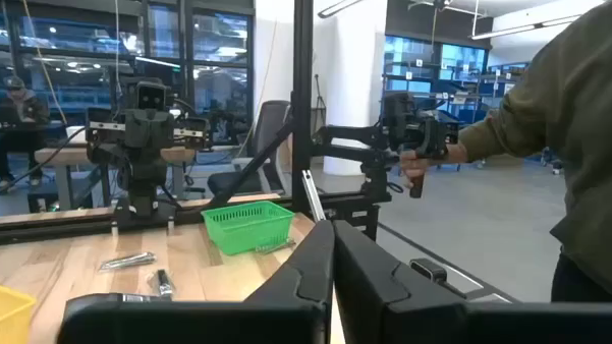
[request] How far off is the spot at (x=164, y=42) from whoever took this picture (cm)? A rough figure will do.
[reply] 372 cm
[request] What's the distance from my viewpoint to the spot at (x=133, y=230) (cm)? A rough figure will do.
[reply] 68 cm
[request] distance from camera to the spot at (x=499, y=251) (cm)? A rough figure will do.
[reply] 248 cm
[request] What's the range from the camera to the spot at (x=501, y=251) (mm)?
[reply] 2482 mm
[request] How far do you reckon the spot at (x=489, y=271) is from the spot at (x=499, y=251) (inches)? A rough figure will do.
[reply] 15 in
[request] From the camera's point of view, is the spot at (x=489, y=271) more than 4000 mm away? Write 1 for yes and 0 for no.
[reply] 0
